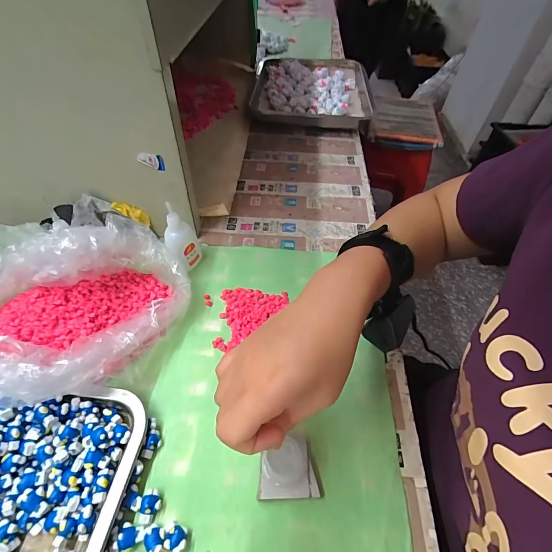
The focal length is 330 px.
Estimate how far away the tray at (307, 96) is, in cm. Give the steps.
Edges: (249, 100), (373, 101)
Real span ≈ 24.4 cm
Span in pixels = sqrt((373 - 249)^2 + (101 - 100)^2) = 124 px
Distance from the camera = focal length * real span / span in pixels = 330 * 24.4 / 124 = 64.9 cm
